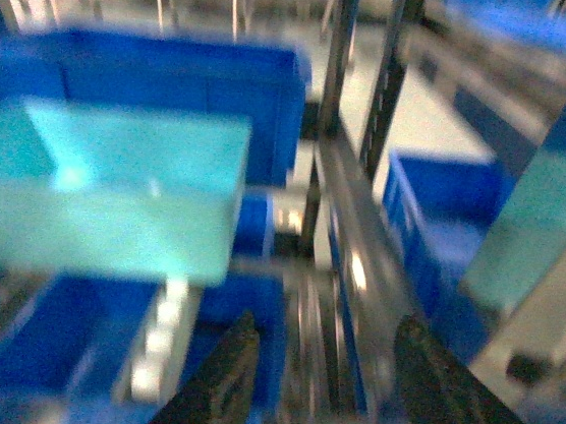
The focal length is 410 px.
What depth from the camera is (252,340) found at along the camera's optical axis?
0.284 ft

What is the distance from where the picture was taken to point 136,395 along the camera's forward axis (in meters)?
0.308

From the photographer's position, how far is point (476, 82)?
0.454 m

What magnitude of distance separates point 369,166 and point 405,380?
2.751ft

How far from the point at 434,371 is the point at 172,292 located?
0.355 meters

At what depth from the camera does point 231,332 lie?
88 mm

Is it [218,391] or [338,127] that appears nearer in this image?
[218,391]

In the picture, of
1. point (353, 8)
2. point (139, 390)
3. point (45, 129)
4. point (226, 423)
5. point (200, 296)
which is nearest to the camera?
point (226, 423)

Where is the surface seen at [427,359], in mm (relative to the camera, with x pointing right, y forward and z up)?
(28, 79, -29)

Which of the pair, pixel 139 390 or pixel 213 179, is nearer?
pixel 139 390

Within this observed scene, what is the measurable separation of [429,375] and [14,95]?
25.61 inches

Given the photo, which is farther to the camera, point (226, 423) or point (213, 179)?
point (213, 179)

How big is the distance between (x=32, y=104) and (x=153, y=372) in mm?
432

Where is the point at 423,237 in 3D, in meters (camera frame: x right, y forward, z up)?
(0.288, 0.826, -0.052)

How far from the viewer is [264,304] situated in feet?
2.756

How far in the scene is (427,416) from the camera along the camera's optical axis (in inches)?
3.08

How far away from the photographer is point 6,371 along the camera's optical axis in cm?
63.4

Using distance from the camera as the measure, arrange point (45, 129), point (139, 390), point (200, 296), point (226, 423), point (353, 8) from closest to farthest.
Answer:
point (226, 423)
point (139, 390)
point (200, 296)
point (45, 129)
point (353, 8)

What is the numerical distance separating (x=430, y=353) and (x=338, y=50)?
32.08 inches

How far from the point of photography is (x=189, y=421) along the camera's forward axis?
0.209ft

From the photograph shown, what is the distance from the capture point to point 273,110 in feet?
1.841

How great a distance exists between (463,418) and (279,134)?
0.533 meters

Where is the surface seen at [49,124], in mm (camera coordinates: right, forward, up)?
(-315, 561, 118)
